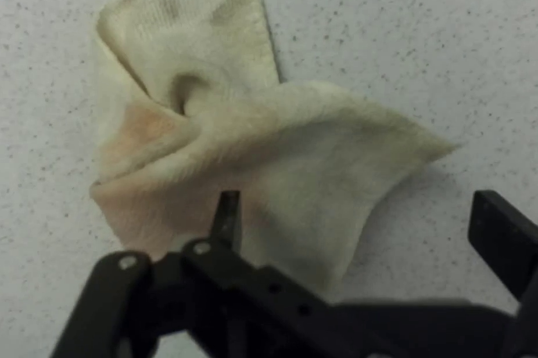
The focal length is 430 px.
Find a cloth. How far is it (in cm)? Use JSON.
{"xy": [208, 129], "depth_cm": 17.7}
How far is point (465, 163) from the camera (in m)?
0.209
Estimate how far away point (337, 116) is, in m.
0.175
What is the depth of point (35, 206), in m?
0.241
